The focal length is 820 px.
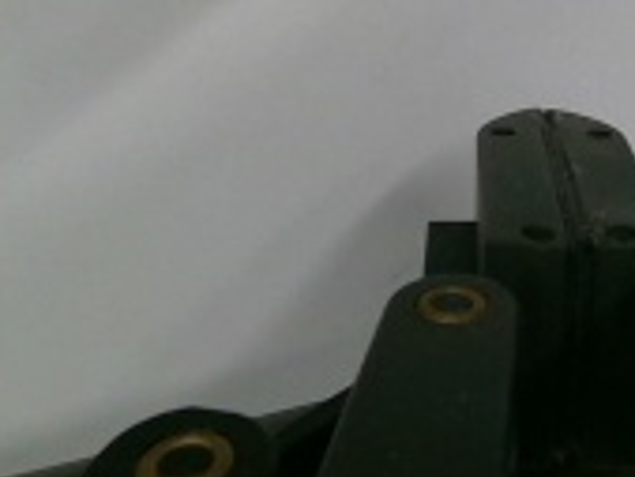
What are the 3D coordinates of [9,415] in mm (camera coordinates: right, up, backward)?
(-39, -23, -118)

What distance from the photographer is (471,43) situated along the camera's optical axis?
0.123 m

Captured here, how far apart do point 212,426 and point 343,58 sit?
0.243ft

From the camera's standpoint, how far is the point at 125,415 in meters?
0.115

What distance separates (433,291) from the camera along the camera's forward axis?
0.075 metres

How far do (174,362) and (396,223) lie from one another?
35 millimetres

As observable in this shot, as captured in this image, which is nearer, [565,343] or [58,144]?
[565,343]

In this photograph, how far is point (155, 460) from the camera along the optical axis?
0.063 metres

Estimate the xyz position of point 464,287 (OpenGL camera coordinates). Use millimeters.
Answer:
(14, -5, -75)

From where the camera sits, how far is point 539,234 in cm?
7.9

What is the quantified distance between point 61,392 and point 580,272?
0.073m

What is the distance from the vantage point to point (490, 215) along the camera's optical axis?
3.19 inches

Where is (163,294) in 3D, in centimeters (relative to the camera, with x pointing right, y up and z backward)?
(-2.0, -0.7, -11.9)

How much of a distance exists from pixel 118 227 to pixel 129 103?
0.063ft

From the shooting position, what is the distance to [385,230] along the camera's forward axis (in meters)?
0.117

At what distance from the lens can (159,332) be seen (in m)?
0.118

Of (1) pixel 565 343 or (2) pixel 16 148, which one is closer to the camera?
(1) pixel 565 343

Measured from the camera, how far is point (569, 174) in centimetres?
8.7

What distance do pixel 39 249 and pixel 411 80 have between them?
5.8 centimetres

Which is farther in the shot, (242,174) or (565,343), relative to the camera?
(242,174)
